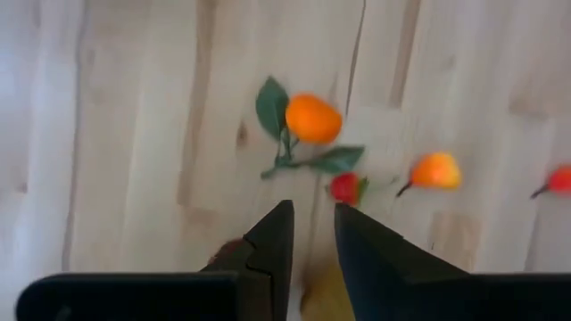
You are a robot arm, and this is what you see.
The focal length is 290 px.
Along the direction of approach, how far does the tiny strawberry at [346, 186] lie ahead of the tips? Approx. 11.6 centimeters
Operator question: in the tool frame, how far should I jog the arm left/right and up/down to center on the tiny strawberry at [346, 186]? Right by 3.7 centimeters / down by 4.2 centimeters
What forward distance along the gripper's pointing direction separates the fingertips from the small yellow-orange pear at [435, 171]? Approx. 10.7 centimeters
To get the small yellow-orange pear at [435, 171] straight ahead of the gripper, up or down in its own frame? Down
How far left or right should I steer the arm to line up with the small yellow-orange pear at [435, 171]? Right by 10.2 centimeters
